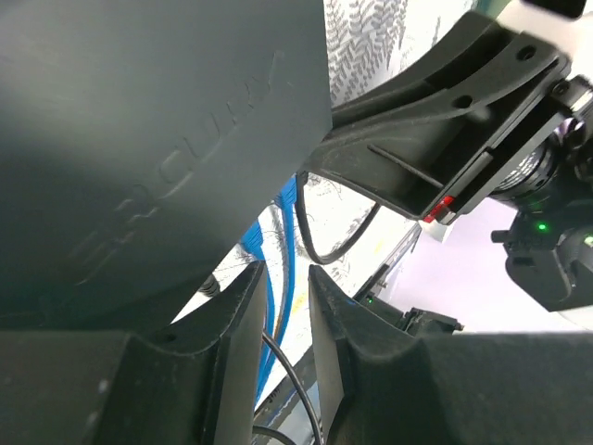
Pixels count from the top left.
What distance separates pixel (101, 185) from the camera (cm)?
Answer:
around 8.2 cm
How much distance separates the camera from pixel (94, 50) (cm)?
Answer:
around 6.8 cm
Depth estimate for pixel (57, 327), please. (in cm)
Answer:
around 8.9 cm
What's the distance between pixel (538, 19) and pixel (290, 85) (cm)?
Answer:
around 15.0 cm
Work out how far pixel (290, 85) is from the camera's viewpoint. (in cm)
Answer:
around 12.6 cm
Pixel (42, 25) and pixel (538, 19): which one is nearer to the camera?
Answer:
pixel (42, 25)
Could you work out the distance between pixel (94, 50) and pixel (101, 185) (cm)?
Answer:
around 2.8 cm
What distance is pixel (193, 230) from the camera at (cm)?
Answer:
around 11.6 cm
